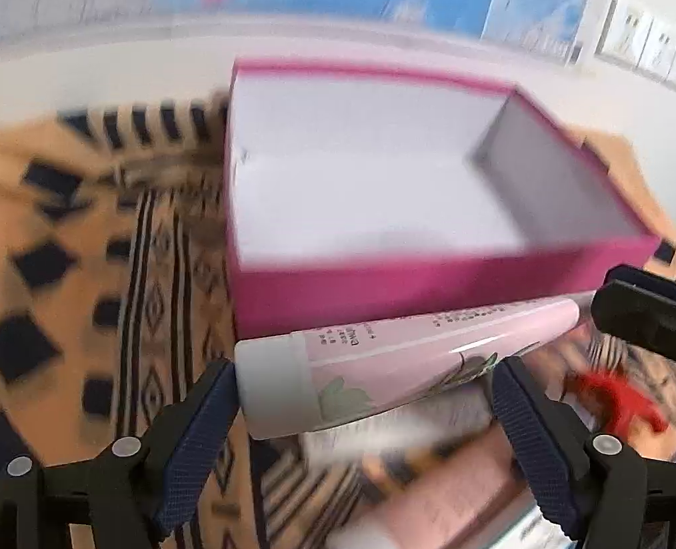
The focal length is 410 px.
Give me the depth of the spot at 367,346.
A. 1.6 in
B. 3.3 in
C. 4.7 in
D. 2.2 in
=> C
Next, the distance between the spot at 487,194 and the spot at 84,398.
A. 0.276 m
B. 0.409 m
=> B
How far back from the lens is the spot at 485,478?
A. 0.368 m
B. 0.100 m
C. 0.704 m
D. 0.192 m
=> D
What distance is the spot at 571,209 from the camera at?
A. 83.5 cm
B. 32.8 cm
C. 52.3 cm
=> B
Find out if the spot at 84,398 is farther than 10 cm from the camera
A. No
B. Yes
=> B
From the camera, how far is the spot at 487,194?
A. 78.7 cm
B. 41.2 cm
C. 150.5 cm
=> B
